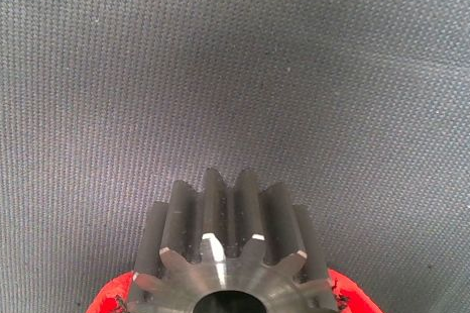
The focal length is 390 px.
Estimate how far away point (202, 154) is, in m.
0.09
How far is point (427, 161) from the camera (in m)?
0.08
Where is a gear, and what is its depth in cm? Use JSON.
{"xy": [252, 231], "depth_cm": 6.9}
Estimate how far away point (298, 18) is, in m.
0.07
